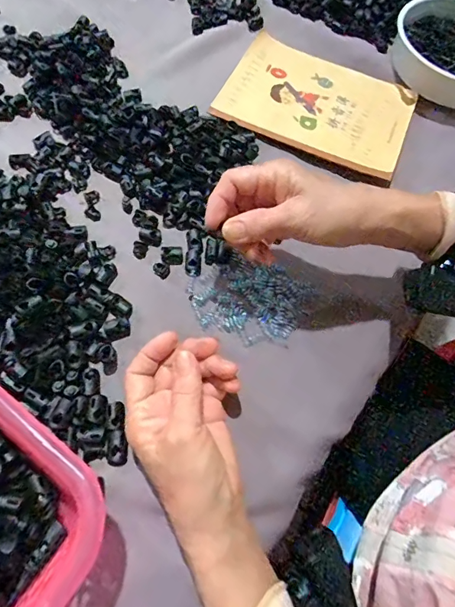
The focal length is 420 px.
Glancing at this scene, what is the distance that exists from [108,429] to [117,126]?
279mm

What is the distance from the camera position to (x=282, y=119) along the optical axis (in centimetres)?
43.9

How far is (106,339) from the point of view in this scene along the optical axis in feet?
1.145

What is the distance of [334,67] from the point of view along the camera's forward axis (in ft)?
1.515

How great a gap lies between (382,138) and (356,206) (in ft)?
0.695

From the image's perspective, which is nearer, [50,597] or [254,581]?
[50,597]

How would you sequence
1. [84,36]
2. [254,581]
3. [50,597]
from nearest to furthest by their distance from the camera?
[50,597], [254,581], [84,36]

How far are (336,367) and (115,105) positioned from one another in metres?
0.347

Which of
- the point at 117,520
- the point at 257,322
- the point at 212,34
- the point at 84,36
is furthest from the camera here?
the point at 212,34

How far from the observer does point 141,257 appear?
1.254 feet

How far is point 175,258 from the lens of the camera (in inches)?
15.06

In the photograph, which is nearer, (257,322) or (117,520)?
(117,520)

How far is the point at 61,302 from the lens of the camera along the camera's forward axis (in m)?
0.346

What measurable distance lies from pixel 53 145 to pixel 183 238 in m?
0.172

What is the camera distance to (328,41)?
490mm

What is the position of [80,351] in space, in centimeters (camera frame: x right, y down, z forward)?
(-11.3, 3.3, 34.0)

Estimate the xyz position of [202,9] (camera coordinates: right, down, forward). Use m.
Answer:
(-0.034, -0.392, 0.501)

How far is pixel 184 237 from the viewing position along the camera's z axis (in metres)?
0.389

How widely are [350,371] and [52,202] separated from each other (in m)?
0.307

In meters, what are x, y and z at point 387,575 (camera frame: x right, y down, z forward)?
(0.113, 0.186, 0.341)

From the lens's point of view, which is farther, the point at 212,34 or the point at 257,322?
the point at 212,34

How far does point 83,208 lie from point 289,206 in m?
0.211

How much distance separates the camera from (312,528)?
32.3 cm
